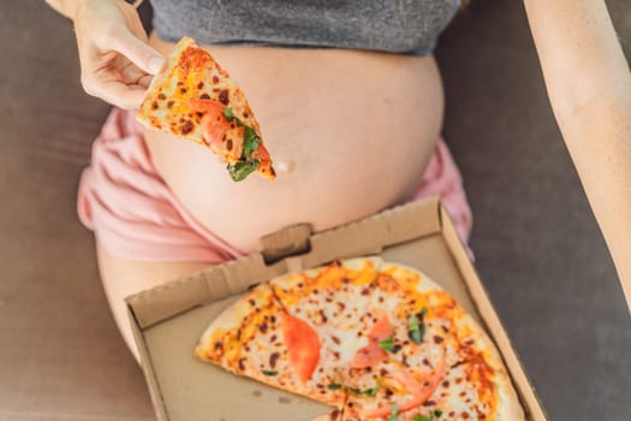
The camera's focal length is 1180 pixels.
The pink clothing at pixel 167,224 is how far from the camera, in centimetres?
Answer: 111.4 centimetres
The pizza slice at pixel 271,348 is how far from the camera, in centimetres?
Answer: 107.3 centimetres
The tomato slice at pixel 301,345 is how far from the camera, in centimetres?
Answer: 107.2 centimetres
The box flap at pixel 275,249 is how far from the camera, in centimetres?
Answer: 110.5 centimetres
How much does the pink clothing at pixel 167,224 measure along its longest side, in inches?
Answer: 14.7 inches
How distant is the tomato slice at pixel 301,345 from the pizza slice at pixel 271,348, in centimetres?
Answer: 2.7 centimetres
